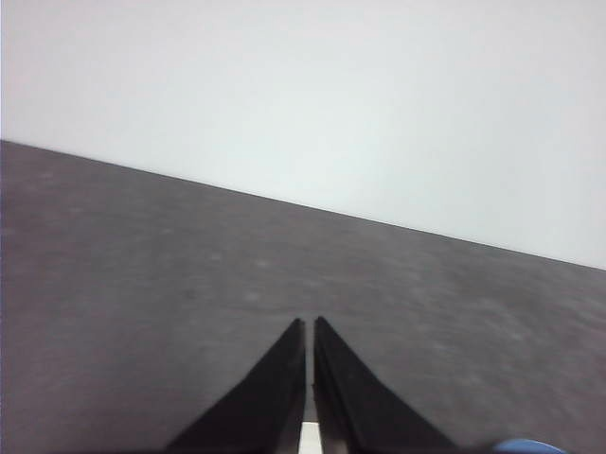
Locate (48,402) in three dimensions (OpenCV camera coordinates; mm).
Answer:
(-214, 143, 353)

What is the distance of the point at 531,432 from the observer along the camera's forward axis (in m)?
0.517

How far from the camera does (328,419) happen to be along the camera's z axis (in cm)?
9.7

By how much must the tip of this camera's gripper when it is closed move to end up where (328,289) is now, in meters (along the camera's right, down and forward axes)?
(0.025, 0.060, 0.491)

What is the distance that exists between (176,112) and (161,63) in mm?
72

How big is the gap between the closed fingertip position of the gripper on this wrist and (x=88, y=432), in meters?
0.313

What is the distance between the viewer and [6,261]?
0.460 m

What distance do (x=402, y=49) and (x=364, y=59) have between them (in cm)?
6.5

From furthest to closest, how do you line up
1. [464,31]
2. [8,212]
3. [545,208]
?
[545,208], [464,31], [8,212]

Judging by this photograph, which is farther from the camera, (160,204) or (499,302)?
(499,302)

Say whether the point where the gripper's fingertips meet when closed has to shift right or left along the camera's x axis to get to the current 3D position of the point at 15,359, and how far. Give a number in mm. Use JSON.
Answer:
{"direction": "left", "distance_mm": 256}

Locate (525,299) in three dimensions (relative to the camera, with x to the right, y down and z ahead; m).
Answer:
(0.402, 0.134, 0.804)

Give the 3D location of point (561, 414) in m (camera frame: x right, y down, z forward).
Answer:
(0.329, 0.245, 0.563)

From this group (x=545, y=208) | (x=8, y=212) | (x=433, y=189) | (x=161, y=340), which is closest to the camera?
(x=161, y=340)

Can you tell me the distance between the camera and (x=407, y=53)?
0.700 meters

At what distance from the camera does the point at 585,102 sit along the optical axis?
0.808 metres

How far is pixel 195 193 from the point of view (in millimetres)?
713

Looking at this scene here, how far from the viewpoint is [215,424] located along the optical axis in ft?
0.241

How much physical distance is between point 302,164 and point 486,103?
345mm

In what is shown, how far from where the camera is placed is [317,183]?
2.583 ft

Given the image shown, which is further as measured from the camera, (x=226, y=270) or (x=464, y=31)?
(x=464, y=31)

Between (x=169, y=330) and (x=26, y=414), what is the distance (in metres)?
0.146

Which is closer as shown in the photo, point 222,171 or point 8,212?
point 8,212

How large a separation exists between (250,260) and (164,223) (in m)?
0.133

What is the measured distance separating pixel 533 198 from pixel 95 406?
867mm

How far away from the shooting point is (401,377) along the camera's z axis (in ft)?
1.693

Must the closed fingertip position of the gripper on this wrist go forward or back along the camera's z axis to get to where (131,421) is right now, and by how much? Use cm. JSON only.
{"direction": "forward", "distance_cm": 24.0}
